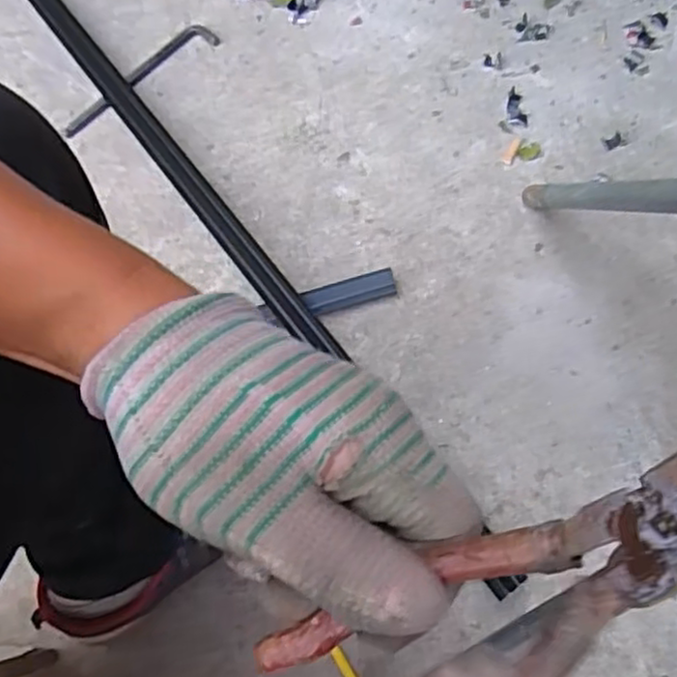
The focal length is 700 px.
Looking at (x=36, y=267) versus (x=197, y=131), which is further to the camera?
(x=197, y=131)

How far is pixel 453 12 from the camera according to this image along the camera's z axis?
0.909m

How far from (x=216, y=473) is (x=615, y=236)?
0.666 metres

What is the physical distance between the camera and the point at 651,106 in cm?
81.1

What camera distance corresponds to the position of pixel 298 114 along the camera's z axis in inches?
34.47

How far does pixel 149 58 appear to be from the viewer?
0.940 m

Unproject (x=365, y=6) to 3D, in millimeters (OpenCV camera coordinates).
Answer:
(39, -420, 915)

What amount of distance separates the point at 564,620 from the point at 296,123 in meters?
0.770

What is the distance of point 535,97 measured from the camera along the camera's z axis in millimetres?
834

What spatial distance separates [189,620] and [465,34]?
748mm

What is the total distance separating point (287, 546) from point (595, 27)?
86.7 centimetres

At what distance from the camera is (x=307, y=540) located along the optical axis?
0.665ft

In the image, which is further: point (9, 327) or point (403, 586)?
point (9, 327)

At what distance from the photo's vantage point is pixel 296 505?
0.670ft

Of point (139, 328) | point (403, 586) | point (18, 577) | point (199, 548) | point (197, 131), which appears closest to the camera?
point (403, 586)

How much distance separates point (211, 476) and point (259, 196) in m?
0.676

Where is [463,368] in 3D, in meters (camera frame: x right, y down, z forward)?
(0.135, 0.033, 0.737)

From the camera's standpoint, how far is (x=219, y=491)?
0.201 meters

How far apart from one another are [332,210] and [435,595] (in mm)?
662

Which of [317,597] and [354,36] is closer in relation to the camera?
[317,597]

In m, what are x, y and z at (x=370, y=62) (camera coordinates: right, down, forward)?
(0.044, -0.342, 0.892)

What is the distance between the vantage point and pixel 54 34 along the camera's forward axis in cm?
97.3

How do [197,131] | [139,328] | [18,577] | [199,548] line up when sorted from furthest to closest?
[197,131] > [18,577] > [199,548] > [139,328]
